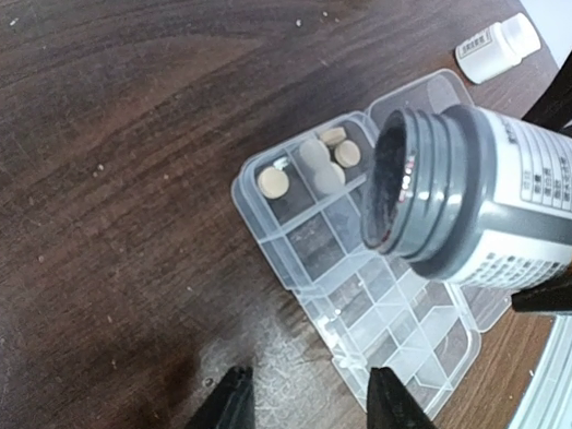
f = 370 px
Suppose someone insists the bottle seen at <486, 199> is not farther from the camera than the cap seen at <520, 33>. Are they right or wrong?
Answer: Right.
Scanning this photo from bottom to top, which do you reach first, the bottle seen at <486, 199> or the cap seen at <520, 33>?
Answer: The bottle.
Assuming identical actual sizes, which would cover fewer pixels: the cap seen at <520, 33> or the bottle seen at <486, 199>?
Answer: The cap.
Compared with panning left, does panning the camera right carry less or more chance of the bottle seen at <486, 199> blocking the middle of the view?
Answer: More.
